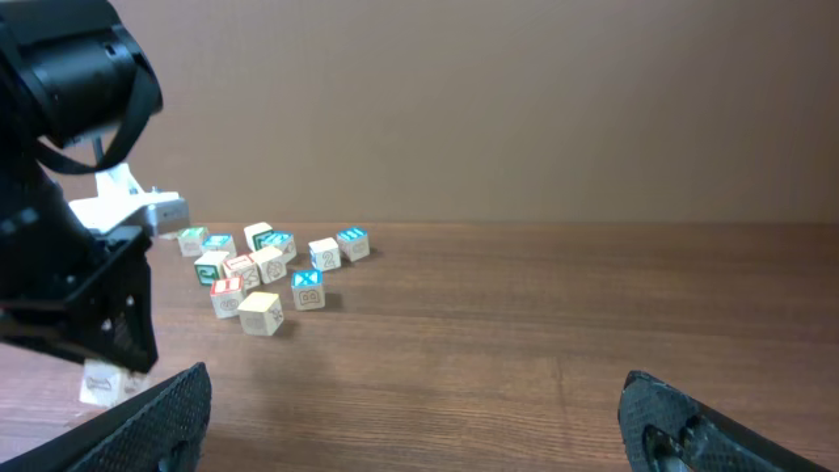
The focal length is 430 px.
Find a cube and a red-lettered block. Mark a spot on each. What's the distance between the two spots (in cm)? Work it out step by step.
Cube: at (260, 308), depth ≈ 40.0 cm
Red-lettered block: at (228, 287), depth ≈ 43.9 cm
Offset in the image plane ≈ 4.9 cm
Depth offset = 43.9 − 40.0 = 3.9 cm
Straight-line distance = √(offset in the image plane² + depth offset²) = √(4.9² + 3.9²) = 6.3 cm
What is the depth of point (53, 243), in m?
0.210
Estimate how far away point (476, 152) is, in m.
0.581
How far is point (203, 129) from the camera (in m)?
0.616
